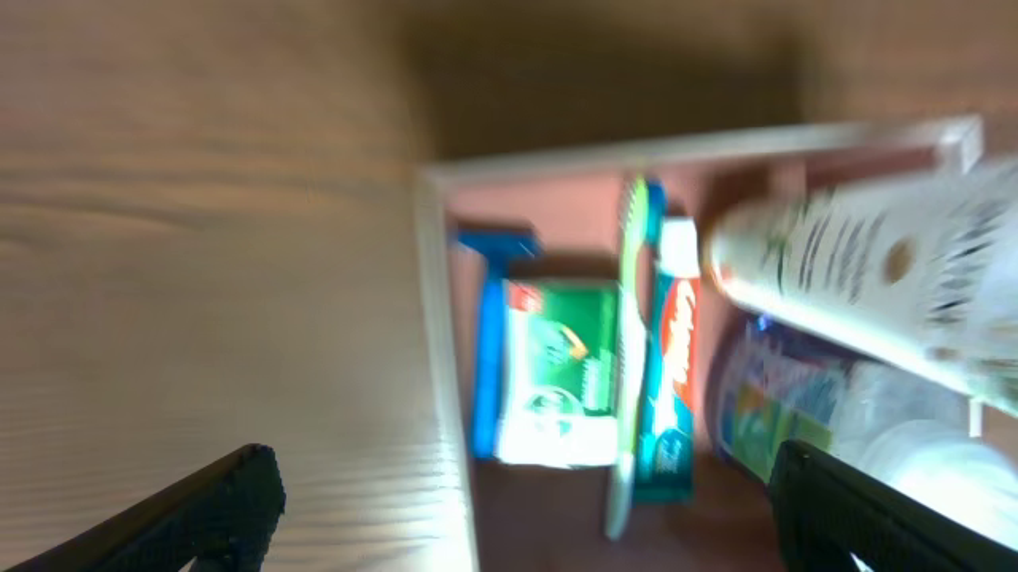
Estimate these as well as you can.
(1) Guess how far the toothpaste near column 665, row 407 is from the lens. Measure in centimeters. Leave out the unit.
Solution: 26.7
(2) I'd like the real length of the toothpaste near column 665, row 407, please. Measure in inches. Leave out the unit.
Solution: 5.9
